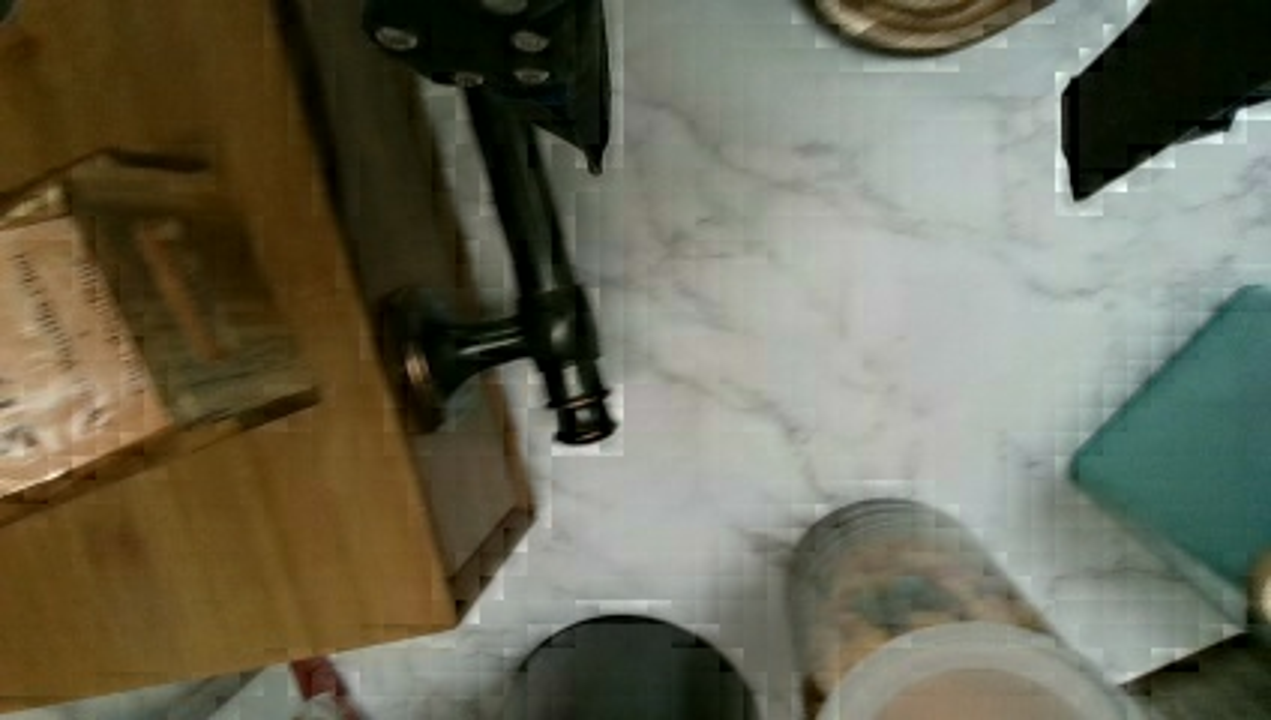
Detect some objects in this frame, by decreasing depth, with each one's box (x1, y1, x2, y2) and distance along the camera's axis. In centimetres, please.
1. teal box: [1070, 288, 1271, 588], 34.6 cm
2. clear plastic jar: [791, 501, 1049, 717], 33.7 cm
3. wooden drawer: [0, 0, 531, 711], 29.8 cm
4. cardboard box: [0, 153, 318, 522], 22.3 cm

